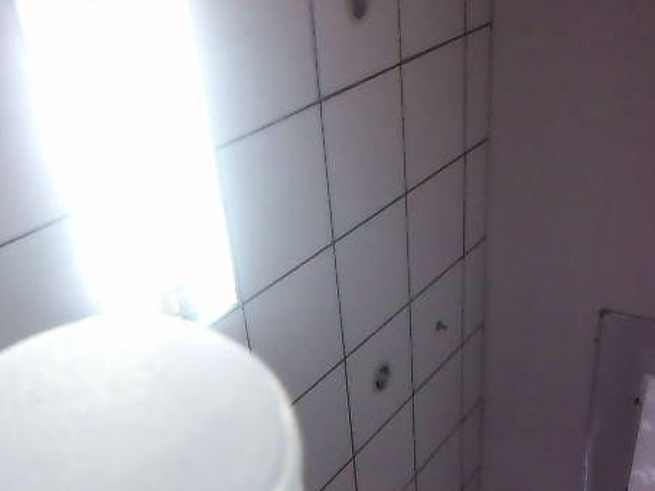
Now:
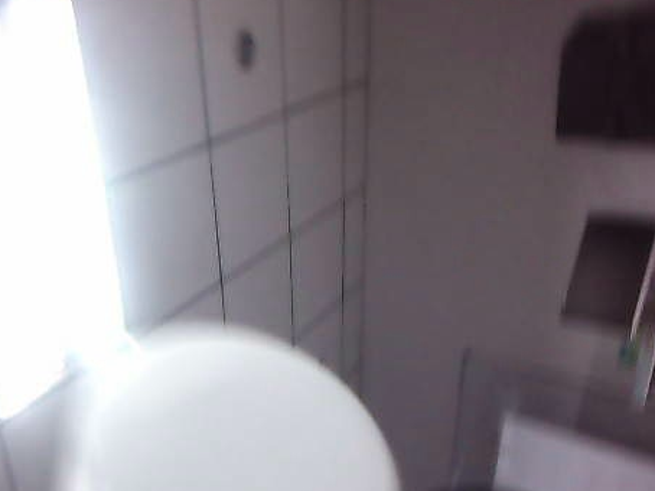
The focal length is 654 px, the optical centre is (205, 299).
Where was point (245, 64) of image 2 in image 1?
[358, 15]
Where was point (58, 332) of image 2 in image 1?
[174, 296]
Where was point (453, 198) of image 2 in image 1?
[590, 145]
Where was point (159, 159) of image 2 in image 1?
[269, 120]
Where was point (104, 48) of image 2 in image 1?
[213, 8]
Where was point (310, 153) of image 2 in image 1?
[428, 104]
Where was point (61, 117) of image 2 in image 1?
[172, 83]
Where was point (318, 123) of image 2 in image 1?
[436, 71]
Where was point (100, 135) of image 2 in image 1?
[210, 98]
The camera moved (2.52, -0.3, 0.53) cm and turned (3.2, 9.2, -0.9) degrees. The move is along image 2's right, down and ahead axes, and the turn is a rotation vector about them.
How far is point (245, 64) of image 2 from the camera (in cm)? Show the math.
Match in image 1: (358, 15)
Lens distortion: small
Without the rotation = (358, 15) rotated by (-3.2, -9.2, 0.9) degrees = (252, 65)
Disparity in x = 252 - 245 = 7 px, too small to triangulate
Depth ~ 274.4 cm
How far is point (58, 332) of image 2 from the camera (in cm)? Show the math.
Match in image 1: (174, 296)
Lens distortion: small
Without the rotation = (174, 296) rotated by (-3.2, -9.2, 0.9) degrees = (67, 332)
Disparity in x = 67 - 58 = 9 px, too small to triangulate
Depth ~ 216.4 cm
